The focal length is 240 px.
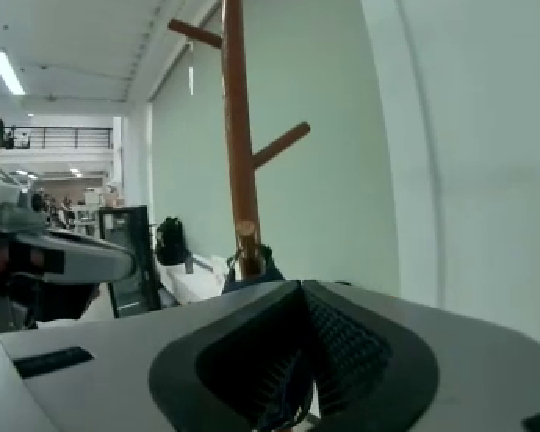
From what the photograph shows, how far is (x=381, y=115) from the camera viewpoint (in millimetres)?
639

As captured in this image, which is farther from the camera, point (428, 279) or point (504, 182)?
point (428, 279)

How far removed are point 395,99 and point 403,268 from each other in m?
0.411

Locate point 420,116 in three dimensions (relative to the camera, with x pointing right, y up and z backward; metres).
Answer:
(0.327, 0.206, -0.416)

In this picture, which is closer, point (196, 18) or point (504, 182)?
point (504, 182)

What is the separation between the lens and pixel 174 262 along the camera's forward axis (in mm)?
2527

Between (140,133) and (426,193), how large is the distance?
12.010 feet

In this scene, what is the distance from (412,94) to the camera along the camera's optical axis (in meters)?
0.414

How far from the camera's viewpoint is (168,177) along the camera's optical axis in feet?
8.461

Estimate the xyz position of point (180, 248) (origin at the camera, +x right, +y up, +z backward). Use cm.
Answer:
(-94.6, -35.8, -255.4)

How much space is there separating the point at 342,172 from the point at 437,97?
45.0cm

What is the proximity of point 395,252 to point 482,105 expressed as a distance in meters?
0.523

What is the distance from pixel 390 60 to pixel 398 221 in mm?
394

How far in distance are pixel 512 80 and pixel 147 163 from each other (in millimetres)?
3765

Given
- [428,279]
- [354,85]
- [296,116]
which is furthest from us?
[296,116]

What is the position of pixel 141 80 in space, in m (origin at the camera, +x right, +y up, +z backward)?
(-1.745, 1.649, -2.616)

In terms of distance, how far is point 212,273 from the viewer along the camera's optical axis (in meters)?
2.026

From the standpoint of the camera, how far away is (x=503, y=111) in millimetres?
285

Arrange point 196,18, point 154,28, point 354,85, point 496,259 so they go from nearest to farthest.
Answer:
point 496,259 → point 354,85 → point 196,18 → point 154,28

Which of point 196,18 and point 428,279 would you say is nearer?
point 428,279

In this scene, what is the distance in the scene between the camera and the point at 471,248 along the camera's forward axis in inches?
15.65

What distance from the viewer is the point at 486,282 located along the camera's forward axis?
384 millimetres

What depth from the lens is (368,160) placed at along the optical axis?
2.347ft
